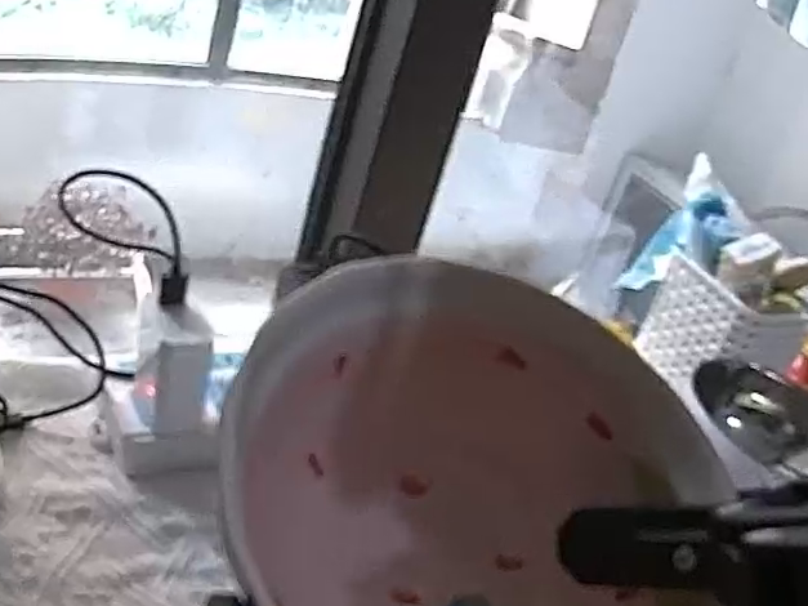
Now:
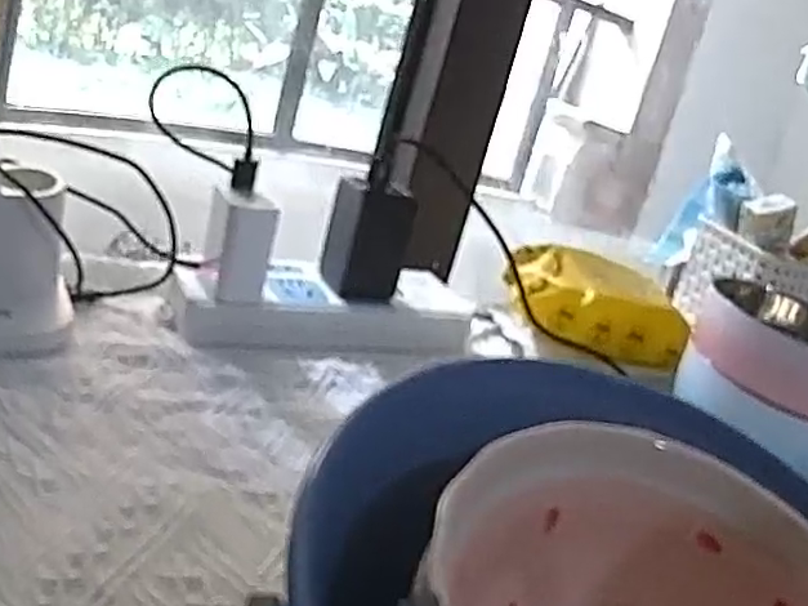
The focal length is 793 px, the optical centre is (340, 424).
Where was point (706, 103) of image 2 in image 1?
[658, 20]
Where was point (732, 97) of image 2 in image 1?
[686, 13]
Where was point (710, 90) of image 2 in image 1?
[665, 6]
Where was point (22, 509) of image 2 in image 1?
out of view
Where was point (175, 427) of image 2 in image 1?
out of view
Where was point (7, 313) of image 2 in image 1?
out of view
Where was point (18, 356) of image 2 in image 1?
out of view
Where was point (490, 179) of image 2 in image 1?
hidden
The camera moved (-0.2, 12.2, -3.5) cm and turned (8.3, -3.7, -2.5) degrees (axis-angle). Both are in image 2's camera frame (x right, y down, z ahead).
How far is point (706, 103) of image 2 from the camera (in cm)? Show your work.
In image 1: (658, 20)
Lens distortion: too large to triangulate
Depth by eye ≈ 209.3 cm
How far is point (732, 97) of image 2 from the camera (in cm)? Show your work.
In image 1: (686, 13)
Lens distortion: too large to triangulate
Depth by eye ≈ 208.1 cm
